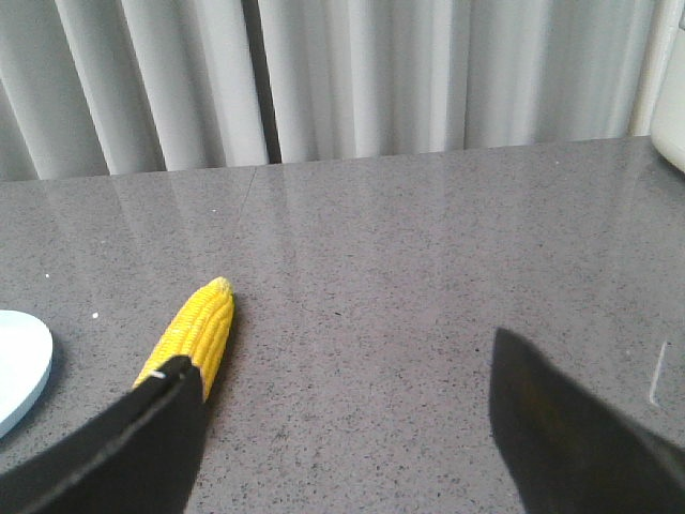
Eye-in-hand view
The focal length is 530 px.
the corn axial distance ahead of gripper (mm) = 253
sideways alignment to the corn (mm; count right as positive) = -113
